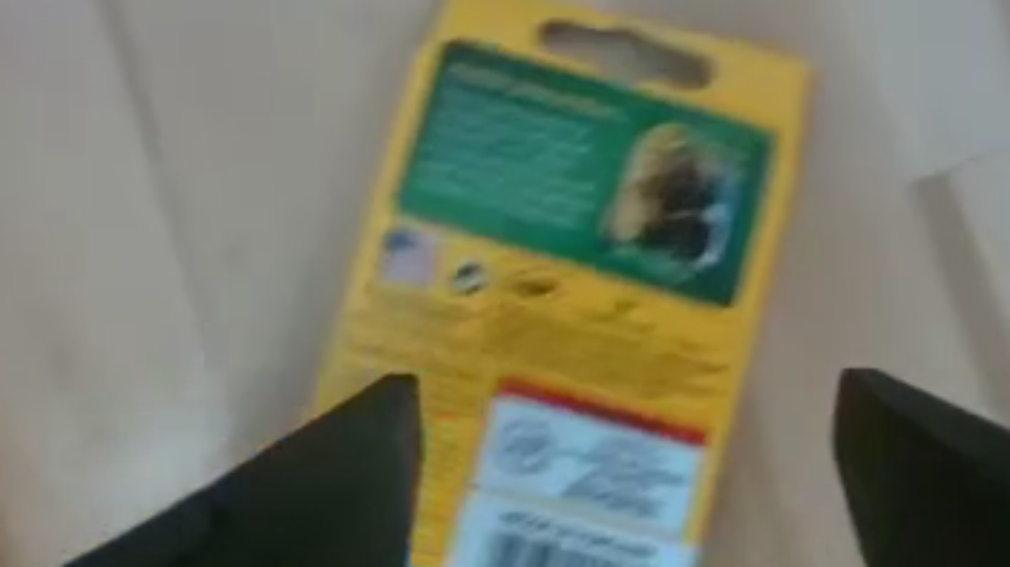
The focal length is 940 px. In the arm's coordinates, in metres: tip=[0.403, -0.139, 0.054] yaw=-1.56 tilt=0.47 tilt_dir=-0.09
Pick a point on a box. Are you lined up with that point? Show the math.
Box: at (565, 312)
Where the gripper would land: (600, 397)
Offset right in the picture ≈ -0.007 m
Offset up in the picture ≈ 0.015 m
Picture right, in the arm's axes = (cos(yaw), sin(yaw)) = (cos(-1.56), sin(-1.56)) = (0.011, -1.000)
Picture up, in the arm's axes = (-sin(yaw), cos(yaw)) = (1.000, 0.011)
Move = offset right × picture right + offset up × picture up = -0.007 × (0.011, -1.000) + 0.015 × (1.000, 0.011) = (0.015, 0.007) m
Target = tip + move = (0.403, -0.139) + (0.015, 0.007) = (0.418, -0.132) m
Length of the move = √(0.015² + 0.007²) = 0.017 m
Lined up (within 0.02 m)? 0.017 < 0.02, so yes
